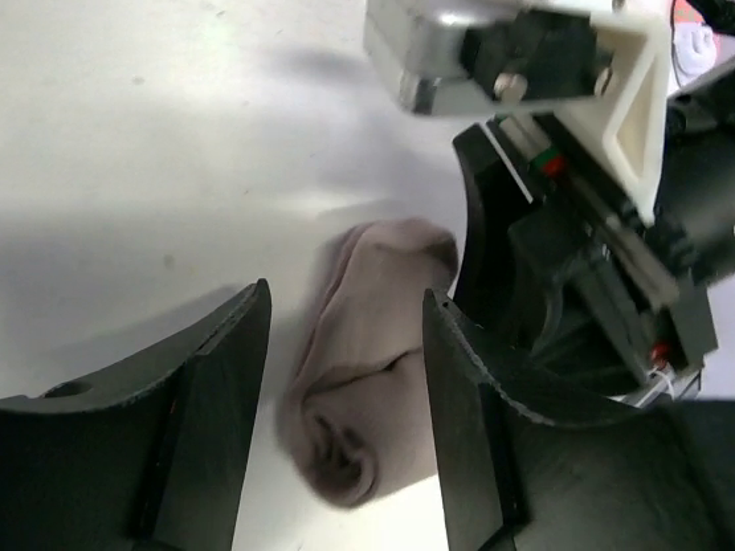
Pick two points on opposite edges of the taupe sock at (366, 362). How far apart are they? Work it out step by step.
True span ~ 10.1 cm
Opposite edges: (351, 506), (382, 221)
Apparent span = sqrt((382 - 351)**2 + (506 - 221)**2) = 287 px
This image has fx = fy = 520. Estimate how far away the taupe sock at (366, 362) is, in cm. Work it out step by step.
Depth = focal length * true span / apparent span = 520 * 10.1 / 287 = 18.3 cm
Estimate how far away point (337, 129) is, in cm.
19.8
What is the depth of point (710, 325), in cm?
15.3
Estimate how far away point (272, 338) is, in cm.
17.8
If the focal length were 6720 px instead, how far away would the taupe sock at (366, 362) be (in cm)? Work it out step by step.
Depth = focal length * true span / apparent span = 6720 * 10.1 / 287 = 236.5 cm
